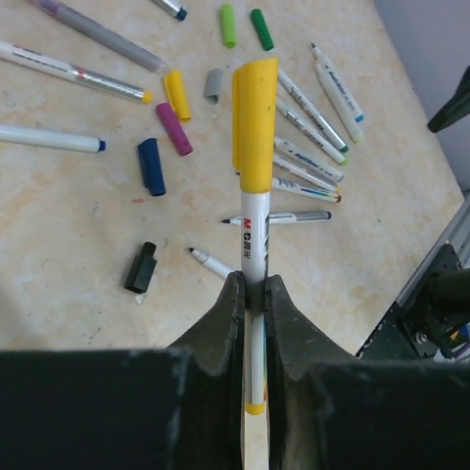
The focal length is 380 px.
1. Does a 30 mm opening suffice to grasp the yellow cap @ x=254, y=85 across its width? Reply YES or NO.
YES
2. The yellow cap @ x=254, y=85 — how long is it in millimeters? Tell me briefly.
around 40 mm
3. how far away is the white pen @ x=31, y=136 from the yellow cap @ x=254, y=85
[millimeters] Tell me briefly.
Around 176 mm.
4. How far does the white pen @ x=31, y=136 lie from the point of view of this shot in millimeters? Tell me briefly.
228 mm, roughly.
